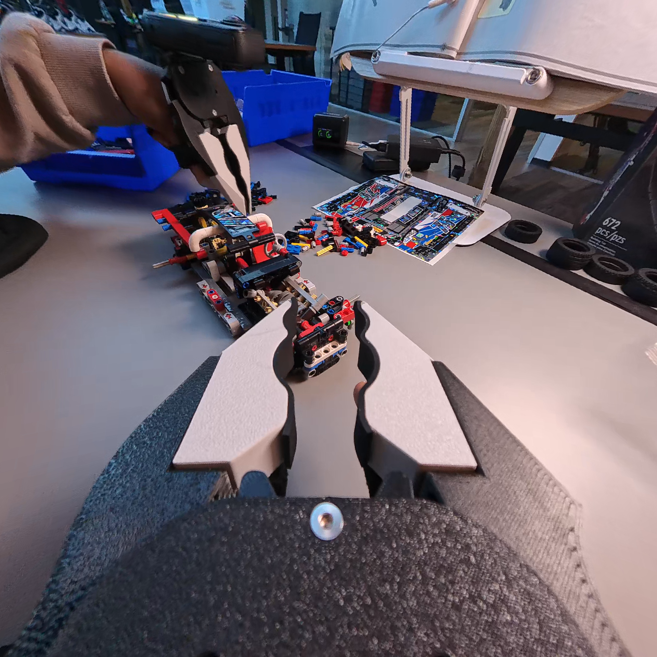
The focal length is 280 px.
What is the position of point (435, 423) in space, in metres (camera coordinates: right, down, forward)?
(0.028, 0.025, 0.072)

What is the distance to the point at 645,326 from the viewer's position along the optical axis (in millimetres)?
273

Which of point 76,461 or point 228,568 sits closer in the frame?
point 228,568

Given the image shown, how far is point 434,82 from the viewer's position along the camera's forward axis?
0.324 metres

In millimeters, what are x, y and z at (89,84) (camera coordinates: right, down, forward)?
(-240, -246, 277)

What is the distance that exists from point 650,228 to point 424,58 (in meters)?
0.318

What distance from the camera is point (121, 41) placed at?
3986mm

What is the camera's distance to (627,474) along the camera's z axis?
175 millimetres

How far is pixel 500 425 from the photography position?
72 millimetres

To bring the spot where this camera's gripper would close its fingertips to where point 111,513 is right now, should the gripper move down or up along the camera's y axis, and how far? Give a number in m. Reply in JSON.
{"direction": "down", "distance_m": 0.051}

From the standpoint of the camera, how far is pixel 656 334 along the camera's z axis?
266 millimetres

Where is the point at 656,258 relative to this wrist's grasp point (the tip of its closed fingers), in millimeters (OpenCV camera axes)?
(372, -65, 160)

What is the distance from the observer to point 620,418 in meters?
0.202

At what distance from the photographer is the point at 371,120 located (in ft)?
13.583

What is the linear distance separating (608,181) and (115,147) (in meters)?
0.797

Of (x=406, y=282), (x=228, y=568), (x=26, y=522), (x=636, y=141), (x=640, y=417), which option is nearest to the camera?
(x=228, y=568)

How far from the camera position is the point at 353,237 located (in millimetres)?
350

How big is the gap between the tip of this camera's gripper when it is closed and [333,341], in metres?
0.065

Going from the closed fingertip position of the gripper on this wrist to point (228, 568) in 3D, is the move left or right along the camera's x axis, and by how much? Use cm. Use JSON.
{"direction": "left", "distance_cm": 1.6}

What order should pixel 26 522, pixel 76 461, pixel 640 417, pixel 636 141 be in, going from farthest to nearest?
pixel 636 141 → pixel 640 417 → pixel 76 461 → pixel 26 522

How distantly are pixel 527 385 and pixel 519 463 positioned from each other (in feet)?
0.633

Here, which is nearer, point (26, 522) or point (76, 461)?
point (26, 522)

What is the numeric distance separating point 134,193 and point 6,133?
0.502ft

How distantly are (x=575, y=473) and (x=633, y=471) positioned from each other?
3.9cm

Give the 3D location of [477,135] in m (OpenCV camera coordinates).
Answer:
(1.920, -2.490, 3.559)

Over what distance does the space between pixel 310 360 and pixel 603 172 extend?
162.80 inches
